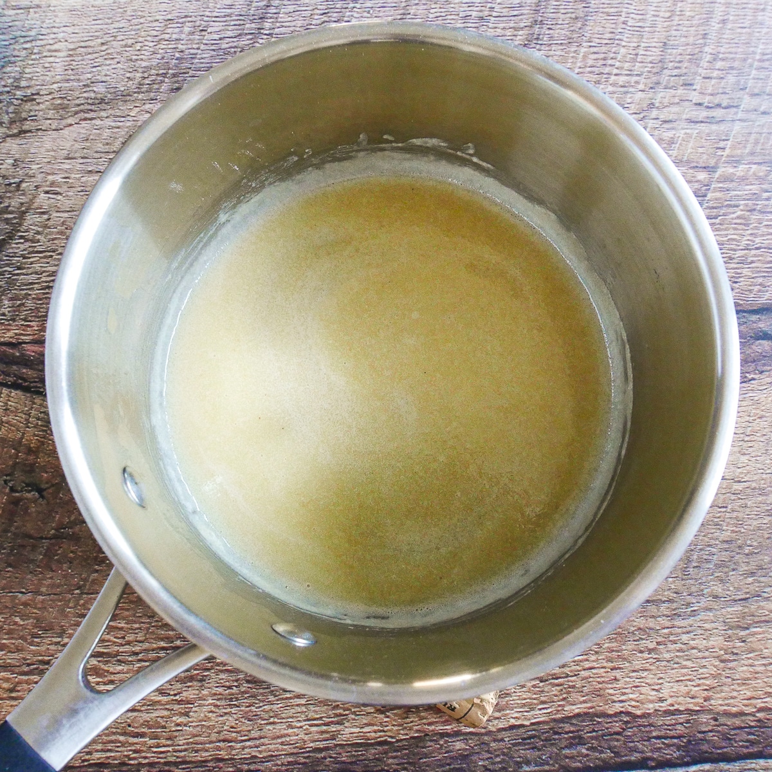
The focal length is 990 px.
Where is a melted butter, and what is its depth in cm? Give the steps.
Pixel: (390, 401)
Edges: (233, 231), (545, 567)
Apparent size = √((545 - 233)² + (567 - 231)²) = 459 px
Actual size ≈ 15.3 cm
Depth = focal length × actual size / apparent size = 990 × 15.3 / 459 = 33.0 cm
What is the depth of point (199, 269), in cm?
33.5
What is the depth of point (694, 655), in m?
0.312
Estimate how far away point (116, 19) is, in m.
0.323
